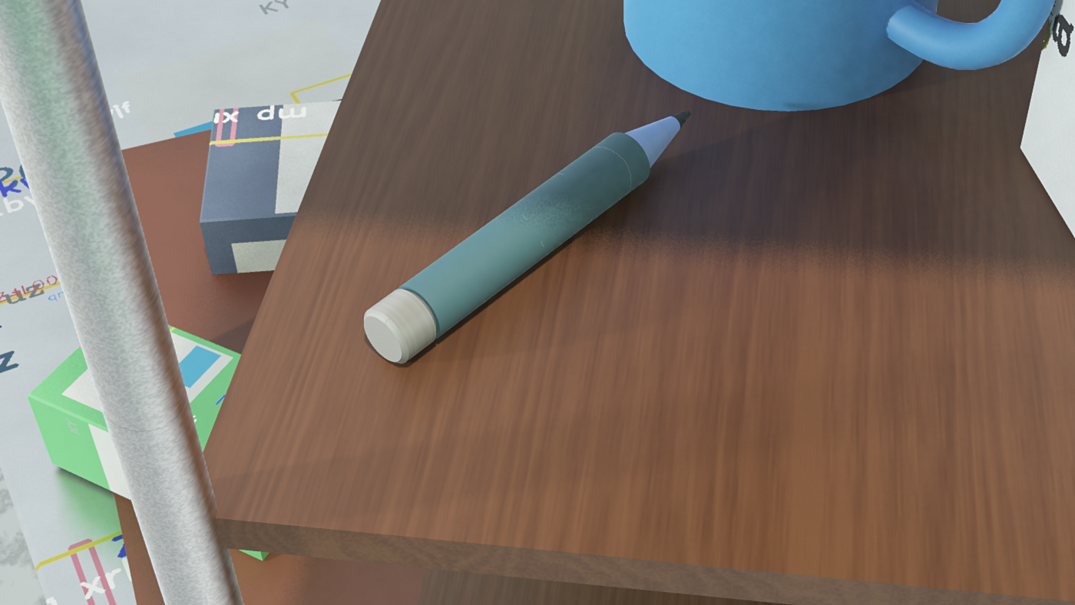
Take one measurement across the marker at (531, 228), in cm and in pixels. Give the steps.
Physical size ~ 1.2 cm
Endpoints: (513, 205), (549, 252)
Apparent size = sqrt((549 - 513)**2 + (252 - 205)**2) = 59 px
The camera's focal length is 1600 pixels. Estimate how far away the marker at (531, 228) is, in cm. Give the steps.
Depth = focal length * physical size / apparent size = 1600 * 1.2 / 59 = 32.5 cm
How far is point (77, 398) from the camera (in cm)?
54.4
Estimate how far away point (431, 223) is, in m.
0.339
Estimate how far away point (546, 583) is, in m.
0.516
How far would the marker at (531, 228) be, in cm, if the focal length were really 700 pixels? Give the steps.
Depth = focal length * physical size / apparent size = 700 * 1.2 / 59 = 14.2 cm
